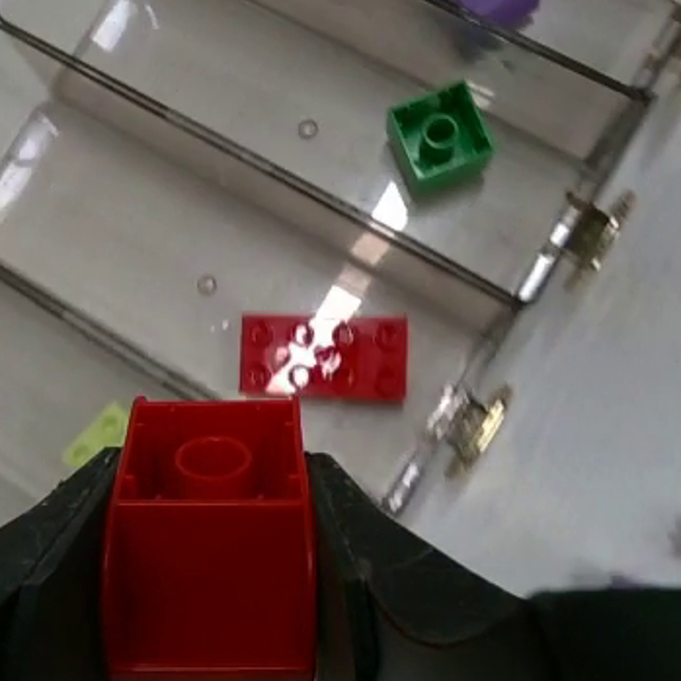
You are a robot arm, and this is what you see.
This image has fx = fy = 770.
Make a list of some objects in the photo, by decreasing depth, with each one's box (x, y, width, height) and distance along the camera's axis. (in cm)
1. green plastic object: [386, 82, 108, 115]; 30.5 cm
2. green toy block: [62, 402, 67, 66]; 30.0 cm

